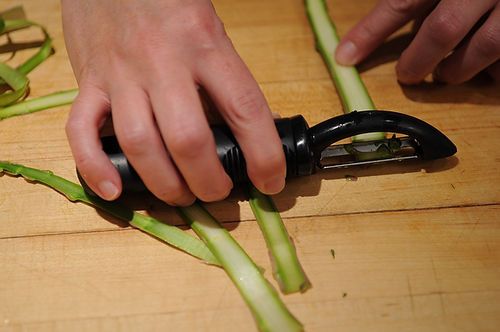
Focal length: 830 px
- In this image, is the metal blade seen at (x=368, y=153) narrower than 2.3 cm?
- yes
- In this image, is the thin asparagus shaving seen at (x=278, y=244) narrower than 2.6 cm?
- yes
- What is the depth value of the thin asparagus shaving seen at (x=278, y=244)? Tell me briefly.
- Estimated at 39.5 cm.
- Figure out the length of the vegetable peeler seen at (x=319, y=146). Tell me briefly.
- Around 17.9 cm long.
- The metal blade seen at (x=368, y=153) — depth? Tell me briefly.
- Depth: 42.6 cm.
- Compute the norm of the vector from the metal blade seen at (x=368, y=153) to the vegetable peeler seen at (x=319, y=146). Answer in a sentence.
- I'd say 3.3 cm.
